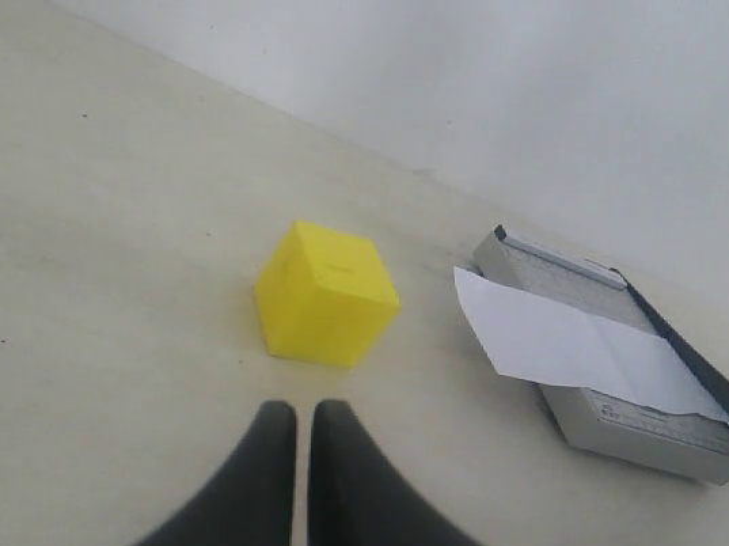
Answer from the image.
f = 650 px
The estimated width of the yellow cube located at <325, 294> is 9.1 centimetres.
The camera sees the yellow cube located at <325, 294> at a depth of 36.5 centimetres.
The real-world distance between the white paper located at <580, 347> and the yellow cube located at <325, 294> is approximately 27.3 centimetres.
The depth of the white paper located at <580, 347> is 53.2 centimetres.
